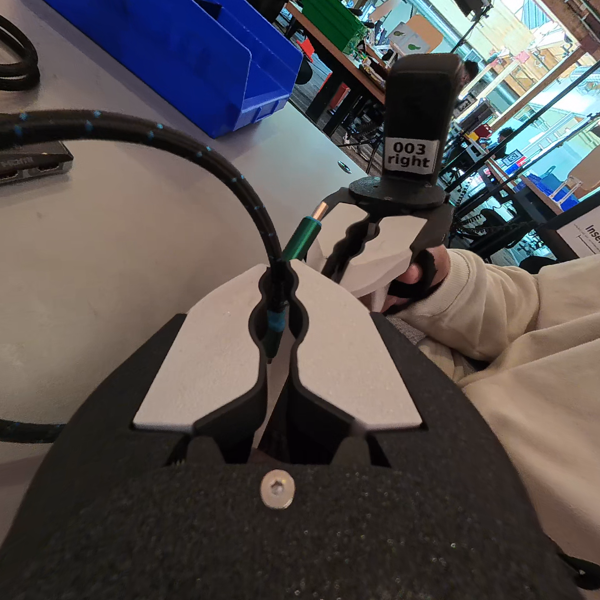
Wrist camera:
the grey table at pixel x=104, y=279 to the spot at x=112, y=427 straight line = 148mm
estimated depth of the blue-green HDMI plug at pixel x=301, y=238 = 141mm
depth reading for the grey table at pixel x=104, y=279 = 175mm
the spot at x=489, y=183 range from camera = 2930mm
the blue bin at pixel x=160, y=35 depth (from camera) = 275mm
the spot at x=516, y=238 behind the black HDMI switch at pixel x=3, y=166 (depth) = 2465mm
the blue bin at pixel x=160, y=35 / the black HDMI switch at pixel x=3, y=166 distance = 230mm
